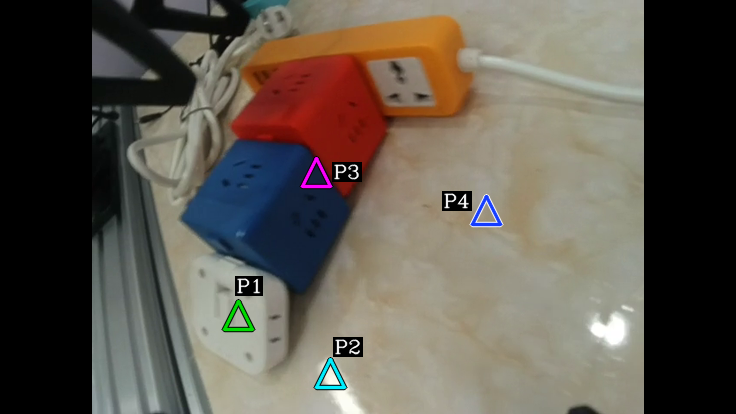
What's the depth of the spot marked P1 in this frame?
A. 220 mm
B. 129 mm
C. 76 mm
A
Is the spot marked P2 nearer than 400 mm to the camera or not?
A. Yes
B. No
A
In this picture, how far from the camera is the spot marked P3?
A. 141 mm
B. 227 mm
B
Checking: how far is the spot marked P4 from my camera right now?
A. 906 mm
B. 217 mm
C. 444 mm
B
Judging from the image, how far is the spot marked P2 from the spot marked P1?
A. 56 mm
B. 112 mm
A
